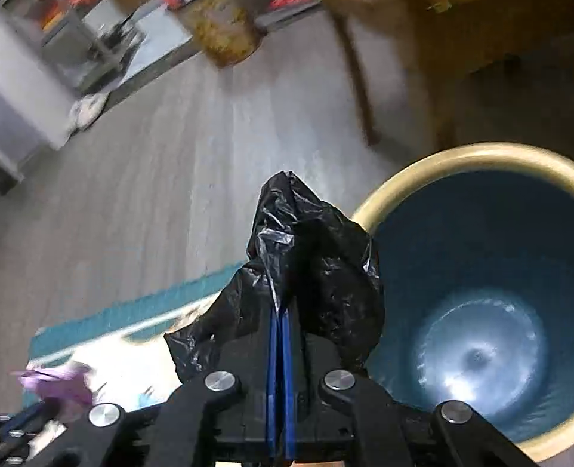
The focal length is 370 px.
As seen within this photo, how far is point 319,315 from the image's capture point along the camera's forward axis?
0.13 metres

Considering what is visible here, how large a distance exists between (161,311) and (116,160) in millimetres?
997

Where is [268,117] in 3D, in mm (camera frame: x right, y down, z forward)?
(-46, -298, 912)

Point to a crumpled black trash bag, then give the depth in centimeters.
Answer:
(314,261), 13.1 centimeters

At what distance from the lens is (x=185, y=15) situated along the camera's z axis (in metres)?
1.01

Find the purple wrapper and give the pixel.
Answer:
(56, 379)

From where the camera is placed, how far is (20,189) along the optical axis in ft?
5.55

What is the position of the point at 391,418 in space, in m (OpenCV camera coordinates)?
(0.021, 0.038, 0.066)

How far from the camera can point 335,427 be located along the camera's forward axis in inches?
2.71

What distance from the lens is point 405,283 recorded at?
1.280 feet

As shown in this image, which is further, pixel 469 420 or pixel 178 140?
pixel 178 140

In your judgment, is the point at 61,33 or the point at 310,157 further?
the point at 61,33

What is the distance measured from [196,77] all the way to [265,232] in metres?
1.33

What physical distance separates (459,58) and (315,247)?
212 mm

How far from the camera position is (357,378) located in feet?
0.26

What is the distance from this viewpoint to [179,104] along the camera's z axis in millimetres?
1206

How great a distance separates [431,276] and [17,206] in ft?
6.58

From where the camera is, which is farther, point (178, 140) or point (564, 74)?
point (178, 140)

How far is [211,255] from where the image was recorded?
742mm
